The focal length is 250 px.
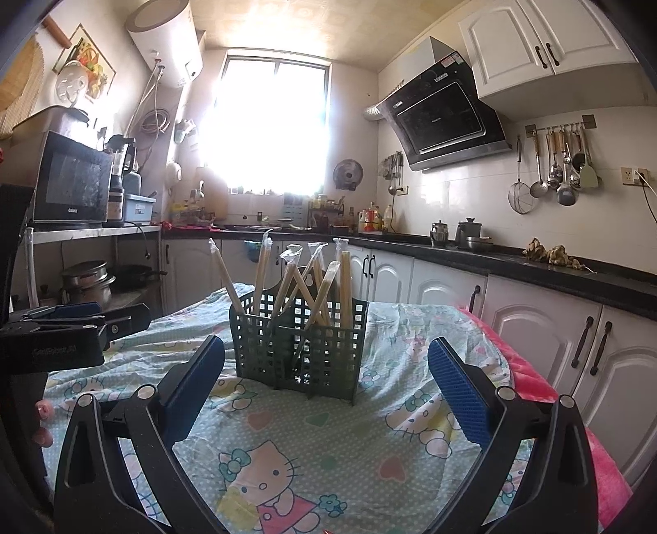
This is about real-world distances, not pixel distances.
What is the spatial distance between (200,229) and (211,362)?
160.2 centimetres

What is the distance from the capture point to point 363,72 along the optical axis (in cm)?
216.5

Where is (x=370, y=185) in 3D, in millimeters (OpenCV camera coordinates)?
(425, -809, 2307)

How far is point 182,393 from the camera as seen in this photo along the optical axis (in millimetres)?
68

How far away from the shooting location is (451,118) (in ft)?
3.717

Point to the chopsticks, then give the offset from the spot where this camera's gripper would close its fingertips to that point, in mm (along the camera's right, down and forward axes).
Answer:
(345, 275), offset (25, -29, 217)

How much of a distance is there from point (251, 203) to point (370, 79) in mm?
1935

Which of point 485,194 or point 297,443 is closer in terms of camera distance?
point 297,443

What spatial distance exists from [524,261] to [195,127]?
2.427 metres

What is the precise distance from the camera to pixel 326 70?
2.126 metres

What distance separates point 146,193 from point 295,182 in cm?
130.1

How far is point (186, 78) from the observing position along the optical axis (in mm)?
1314

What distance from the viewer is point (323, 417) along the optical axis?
26.3cm

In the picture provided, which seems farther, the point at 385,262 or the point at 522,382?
the point at 385,262

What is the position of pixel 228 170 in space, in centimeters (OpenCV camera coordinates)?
(-86.6, -88.1, 199.6)

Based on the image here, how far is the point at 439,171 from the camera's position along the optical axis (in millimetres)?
1531

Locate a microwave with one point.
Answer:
(69,180)

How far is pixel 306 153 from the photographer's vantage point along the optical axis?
2.181m

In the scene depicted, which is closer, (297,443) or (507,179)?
(297,443)
